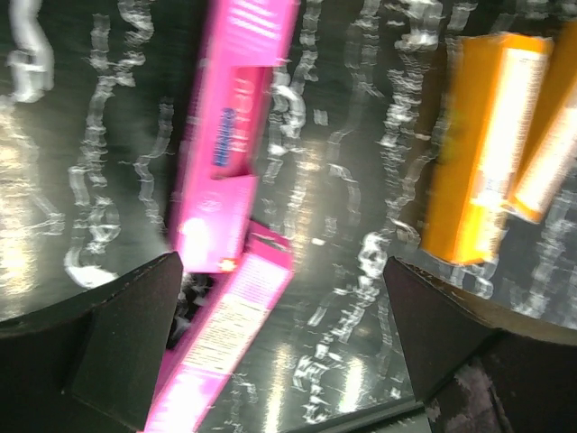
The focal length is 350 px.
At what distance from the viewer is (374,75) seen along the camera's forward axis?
25.9 centimetres

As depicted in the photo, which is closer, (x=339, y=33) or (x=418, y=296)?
(x=418, y=296)

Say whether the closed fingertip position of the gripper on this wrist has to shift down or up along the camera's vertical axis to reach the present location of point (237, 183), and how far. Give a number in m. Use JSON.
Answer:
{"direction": "up", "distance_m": 0.040}

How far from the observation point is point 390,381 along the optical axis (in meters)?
0.390

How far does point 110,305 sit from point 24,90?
0.147 metres

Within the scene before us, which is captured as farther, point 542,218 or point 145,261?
point 542,218

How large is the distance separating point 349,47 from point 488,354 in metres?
0.224

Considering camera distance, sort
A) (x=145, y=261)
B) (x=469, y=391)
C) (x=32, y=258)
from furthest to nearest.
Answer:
1. (x=145, y=261)
2. (x=32, y=258)
3. (x=469, y=391)

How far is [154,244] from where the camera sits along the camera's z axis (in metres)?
0.225

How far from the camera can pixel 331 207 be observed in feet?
0.912

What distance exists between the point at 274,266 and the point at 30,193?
0.143m

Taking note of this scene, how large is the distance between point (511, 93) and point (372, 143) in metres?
0.114

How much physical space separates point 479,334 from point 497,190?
26.5 cm

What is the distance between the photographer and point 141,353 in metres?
0.109

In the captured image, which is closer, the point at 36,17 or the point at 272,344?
the point at 36,17

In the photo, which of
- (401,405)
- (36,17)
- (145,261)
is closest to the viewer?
(36,17)

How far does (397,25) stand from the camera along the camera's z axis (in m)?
0.254

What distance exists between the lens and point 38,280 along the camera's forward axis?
0.659 ft

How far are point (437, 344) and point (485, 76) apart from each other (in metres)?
0.246

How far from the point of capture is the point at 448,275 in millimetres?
377

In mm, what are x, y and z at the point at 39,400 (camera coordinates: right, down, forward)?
(-47, 33, 65)

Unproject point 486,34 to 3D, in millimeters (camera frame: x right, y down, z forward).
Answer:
(167, -157, 296)

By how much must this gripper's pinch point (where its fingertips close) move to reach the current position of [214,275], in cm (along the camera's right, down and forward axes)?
(-5.0, 1.9, 9.2)

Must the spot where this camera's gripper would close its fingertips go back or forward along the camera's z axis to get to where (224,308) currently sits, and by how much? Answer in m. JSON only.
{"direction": "forward", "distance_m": 0.073}

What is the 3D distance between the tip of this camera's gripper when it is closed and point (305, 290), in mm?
149

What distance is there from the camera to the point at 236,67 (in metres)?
0.185

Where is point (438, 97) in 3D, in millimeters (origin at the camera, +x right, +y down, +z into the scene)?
(125, -102, 293)
